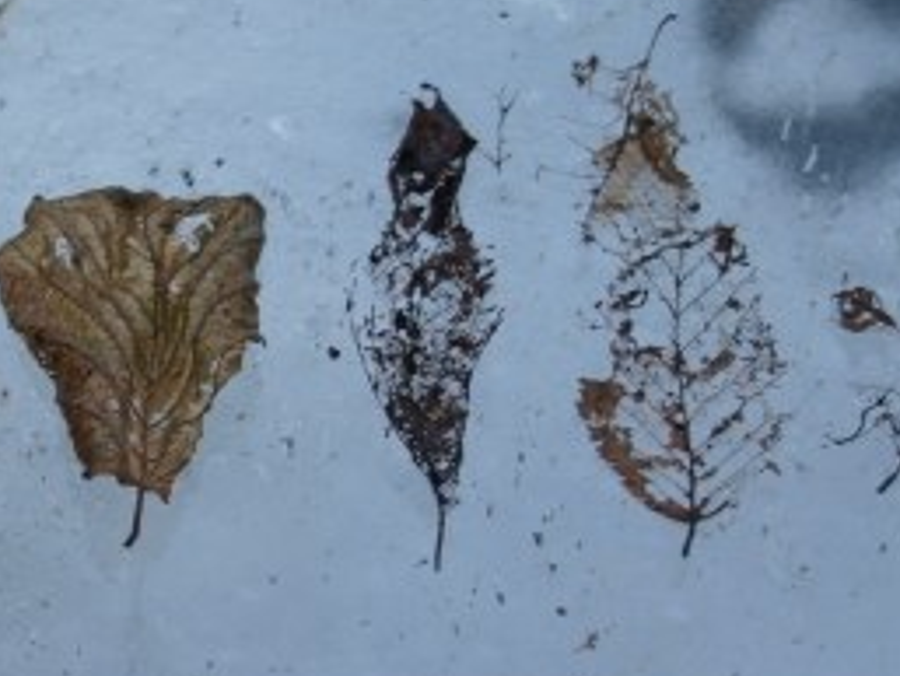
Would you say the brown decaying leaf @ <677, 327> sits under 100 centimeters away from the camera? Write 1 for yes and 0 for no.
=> 1
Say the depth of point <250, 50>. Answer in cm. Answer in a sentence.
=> The depth of point <250, 50> is 83.7 centimeters.
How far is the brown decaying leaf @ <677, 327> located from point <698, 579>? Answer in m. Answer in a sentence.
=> The segment joining the brown decaying leaf @ <677, 327> and point <698, 579> has a length of 0.064 meters.
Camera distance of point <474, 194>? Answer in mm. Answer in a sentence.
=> Relative to the camera, point <474, 194> sits at a depth of 826 millimeters.
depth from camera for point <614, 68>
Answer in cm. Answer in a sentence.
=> Looking through the camera, point <614, 68> is about 83.5 centimeters away.
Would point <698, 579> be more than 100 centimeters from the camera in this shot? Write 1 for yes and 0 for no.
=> 0
